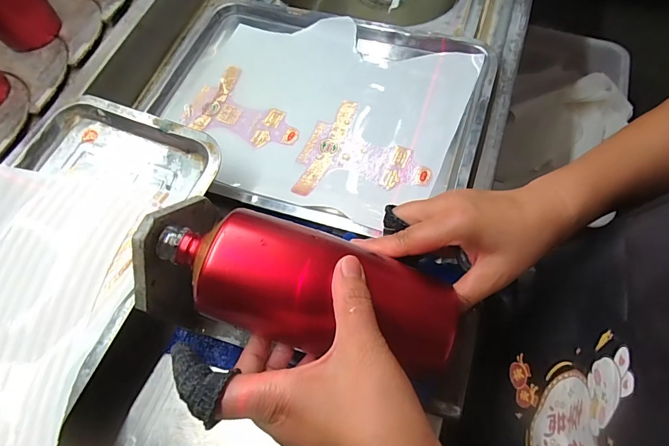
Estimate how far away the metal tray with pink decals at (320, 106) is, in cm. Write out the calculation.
Edge pixels: (161, 87), (476, 152)
Physical size ≈ 37.1 cm
Size in the image = √((476 − 161)² + (152 − 87)²) = 322 px
Focal length ≈ 390 px
Depth = focal length × physical size / size in the image = 390 × 37.1 / 322 = 44.9 cm
